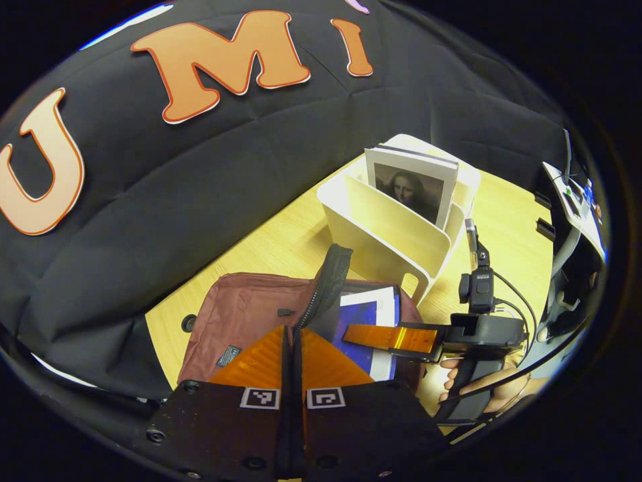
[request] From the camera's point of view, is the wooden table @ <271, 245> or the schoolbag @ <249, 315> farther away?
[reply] the wooden table
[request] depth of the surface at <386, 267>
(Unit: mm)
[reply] 326 mm
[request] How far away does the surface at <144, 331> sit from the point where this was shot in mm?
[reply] 408 mm
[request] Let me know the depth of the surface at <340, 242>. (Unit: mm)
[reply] 399 mm
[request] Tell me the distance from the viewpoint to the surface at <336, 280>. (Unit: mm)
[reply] 168 mm
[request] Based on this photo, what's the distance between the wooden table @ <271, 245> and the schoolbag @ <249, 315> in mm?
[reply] 251 mm
